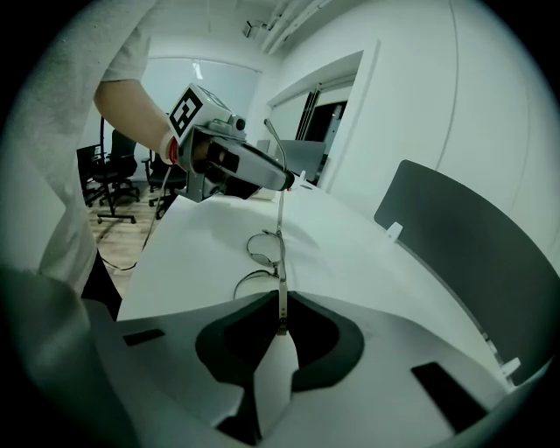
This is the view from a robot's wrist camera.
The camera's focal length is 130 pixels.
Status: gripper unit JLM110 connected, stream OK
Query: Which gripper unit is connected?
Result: JLM110
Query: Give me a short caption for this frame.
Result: Gripper view of a white office table
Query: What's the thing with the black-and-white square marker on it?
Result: It's a hand-held gripper device on the person's arm.
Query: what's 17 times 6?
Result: 102
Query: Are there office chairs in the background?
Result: Yes, on the left
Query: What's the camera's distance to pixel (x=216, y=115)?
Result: 134 mm.
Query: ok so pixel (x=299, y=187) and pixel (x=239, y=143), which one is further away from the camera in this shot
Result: Pixel (x=299, y=187).
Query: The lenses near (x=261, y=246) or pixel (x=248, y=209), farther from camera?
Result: Pixel (x=248, y=209).
